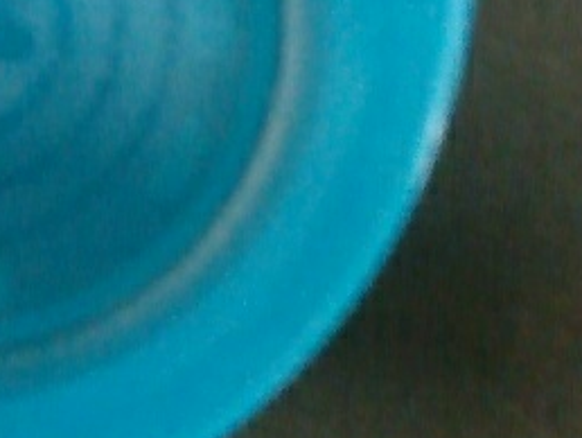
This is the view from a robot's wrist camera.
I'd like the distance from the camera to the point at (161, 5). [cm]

Maybe 17 centimeters.

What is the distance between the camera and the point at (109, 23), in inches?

7 inches or so.

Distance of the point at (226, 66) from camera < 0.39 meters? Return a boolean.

True

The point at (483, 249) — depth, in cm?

I'd estimate 17 centimeters.

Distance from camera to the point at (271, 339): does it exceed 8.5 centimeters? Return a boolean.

True

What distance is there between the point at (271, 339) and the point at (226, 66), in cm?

That's roughly 5 centimeters.

